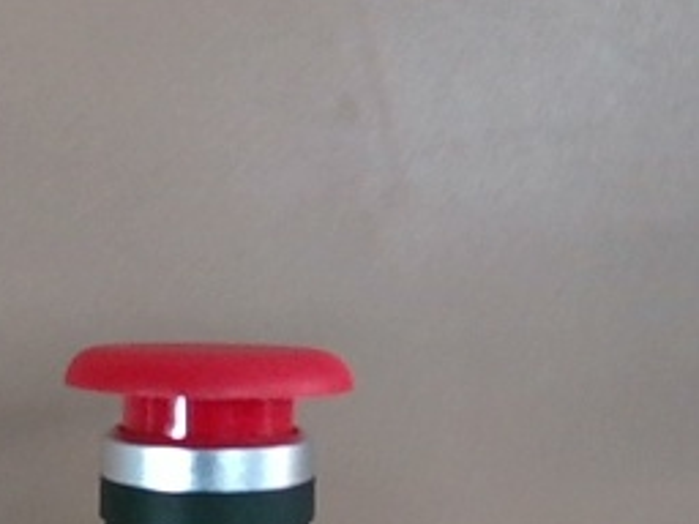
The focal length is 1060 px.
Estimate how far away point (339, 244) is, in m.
0.346
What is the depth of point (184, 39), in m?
0.337
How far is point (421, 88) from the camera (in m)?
0.342
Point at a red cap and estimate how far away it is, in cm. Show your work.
Position in the image: (208, 397)
Opposite edges: (208, 345), (208, 446)
Apparent size = 446 − 345 = 101 px
Physical size ≈ 1.4 cm
Depth = focal length × physical size ÷ apparent size = 1060 × 1.4 ÷ 101 = 14.7 cm
